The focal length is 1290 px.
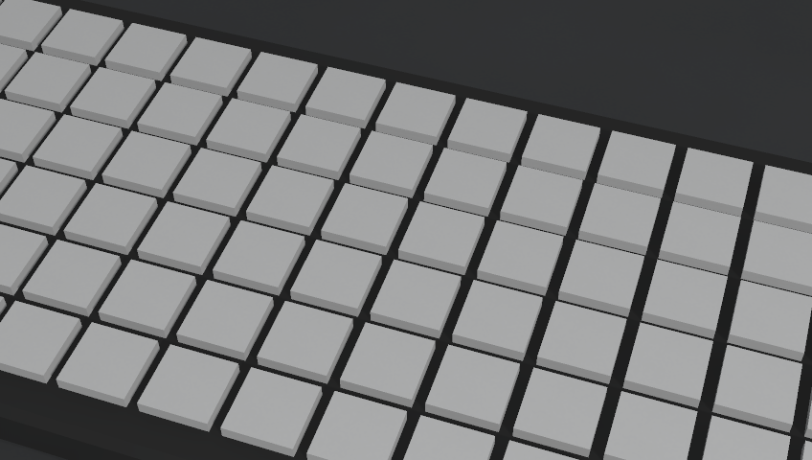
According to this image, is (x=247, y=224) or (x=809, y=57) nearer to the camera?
(x=247, y=224)

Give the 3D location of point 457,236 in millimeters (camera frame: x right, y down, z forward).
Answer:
(12, 1, 298)

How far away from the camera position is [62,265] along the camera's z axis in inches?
11.53

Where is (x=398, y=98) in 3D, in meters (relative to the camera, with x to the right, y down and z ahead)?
(-0.002, -0.034, 0.329)

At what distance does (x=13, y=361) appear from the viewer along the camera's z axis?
0.275 meters

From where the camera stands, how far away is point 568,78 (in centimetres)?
35.9

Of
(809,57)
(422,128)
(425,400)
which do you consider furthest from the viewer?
(809,57)

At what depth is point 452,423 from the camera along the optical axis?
0.268 meters

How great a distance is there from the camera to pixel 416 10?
38.0 centimetres

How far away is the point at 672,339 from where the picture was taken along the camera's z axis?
0.278m

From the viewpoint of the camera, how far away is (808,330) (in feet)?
0.930

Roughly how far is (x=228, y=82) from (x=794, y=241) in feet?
0.480

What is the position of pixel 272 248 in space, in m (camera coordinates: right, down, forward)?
(-0.031, 0.004, 0.296)

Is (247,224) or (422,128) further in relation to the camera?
(422,128)

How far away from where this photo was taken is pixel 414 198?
0.310 metres

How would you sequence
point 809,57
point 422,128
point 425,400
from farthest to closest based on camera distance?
point 809,57 → point 422,128 → point 425,400

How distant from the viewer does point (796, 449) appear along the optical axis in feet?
0.864

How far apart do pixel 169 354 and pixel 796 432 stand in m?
0.133

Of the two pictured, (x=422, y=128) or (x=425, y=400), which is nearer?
(x=425, y=400)

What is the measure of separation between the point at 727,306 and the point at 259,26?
163mm

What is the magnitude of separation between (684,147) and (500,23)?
7.9 centimetres

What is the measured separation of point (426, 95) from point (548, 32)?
0.060 meters

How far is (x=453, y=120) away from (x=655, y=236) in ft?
0.200
